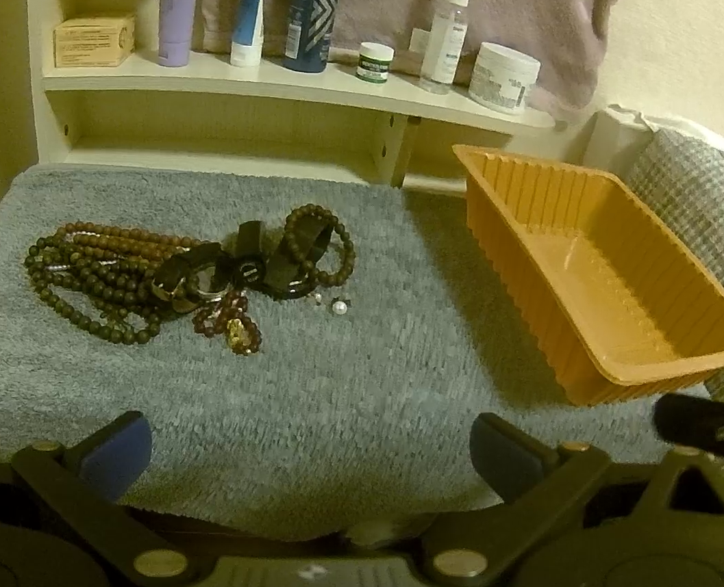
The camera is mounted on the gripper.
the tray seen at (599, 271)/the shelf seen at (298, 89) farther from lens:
The tray
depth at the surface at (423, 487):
28.2 centimetres
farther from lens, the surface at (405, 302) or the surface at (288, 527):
The surface at (405, 302)
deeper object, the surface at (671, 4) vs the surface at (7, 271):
The surface at (671, 4)
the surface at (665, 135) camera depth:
47.2 centimetres
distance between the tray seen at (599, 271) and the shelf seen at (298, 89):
32.5 centimetres
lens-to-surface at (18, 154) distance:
47.0 centimetres
